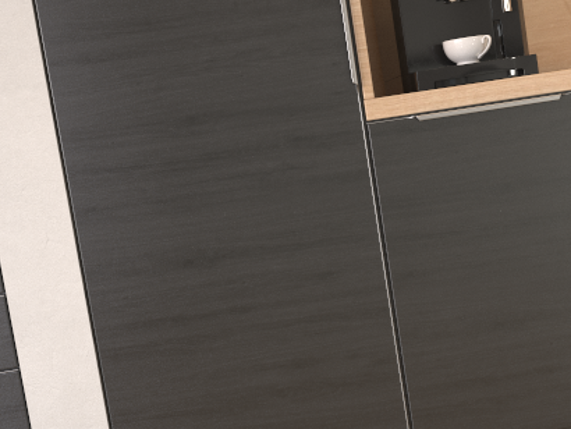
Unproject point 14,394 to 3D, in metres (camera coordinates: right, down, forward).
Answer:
(-0.54, 0.36, 2.50)

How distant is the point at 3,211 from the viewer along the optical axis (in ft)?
8.10

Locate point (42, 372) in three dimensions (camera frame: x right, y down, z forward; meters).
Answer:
(-0.48, 0.32, 2.49)

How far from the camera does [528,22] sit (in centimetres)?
306

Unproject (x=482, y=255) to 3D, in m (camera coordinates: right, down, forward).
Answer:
(0.40, 0.08, 2.50)

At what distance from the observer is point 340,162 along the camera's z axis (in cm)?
248

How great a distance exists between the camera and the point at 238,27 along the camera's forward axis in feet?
8.07

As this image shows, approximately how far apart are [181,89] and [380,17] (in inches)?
23.6

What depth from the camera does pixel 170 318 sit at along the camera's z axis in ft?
8.18

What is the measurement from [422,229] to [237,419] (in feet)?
1.78

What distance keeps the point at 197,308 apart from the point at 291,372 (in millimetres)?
232

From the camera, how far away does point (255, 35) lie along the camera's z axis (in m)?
2.46

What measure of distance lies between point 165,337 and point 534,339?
0.75 meters

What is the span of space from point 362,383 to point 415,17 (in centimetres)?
78

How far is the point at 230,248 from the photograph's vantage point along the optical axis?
8.16ft

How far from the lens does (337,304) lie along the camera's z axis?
2.50m

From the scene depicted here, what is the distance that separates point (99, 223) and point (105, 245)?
0.05 m

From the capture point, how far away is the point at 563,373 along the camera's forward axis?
2.52 metres
